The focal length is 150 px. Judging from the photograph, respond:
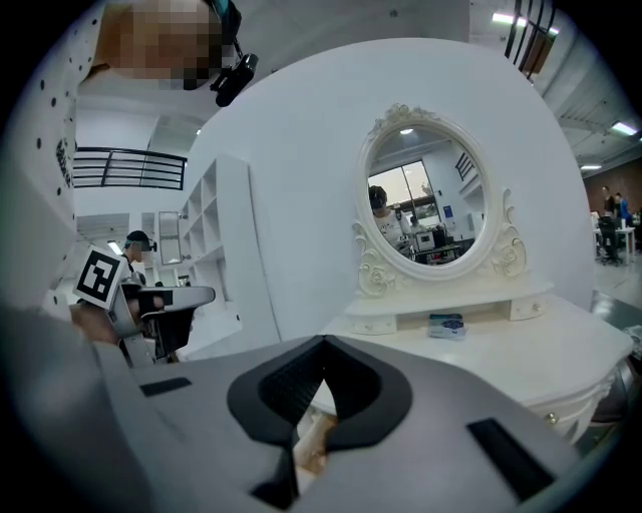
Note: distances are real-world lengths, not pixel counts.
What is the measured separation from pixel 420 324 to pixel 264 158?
4.193 ft

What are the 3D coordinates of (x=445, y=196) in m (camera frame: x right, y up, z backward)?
(0.467, 0.238, -0.457)

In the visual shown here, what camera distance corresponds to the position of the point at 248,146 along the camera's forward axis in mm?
992

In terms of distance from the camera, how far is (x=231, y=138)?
1132 mm

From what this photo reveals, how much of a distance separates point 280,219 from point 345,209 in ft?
1.358

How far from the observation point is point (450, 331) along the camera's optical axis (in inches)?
13.97

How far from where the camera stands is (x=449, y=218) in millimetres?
459

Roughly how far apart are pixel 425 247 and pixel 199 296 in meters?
0.660

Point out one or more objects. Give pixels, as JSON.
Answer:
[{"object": "oval mirror", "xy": [433, 211]}]

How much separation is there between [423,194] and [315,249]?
545 millimetres

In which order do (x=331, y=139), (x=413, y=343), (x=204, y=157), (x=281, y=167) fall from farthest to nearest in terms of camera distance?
(x=204, y=157) → (x=281, y=167) → (x=331, y=139) → (x=413, y=343)

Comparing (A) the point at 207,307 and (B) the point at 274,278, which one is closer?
(B) the point at 274,278

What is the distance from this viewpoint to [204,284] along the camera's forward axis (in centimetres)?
118.2

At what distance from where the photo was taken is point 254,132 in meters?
0.944

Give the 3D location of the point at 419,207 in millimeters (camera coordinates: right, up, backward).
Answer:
(376, 200, -511)

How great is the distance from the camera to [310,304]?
2.712ft

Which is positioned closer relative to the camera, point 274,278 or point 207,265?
point 274,278

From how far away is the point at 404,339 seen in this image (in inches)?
16.24
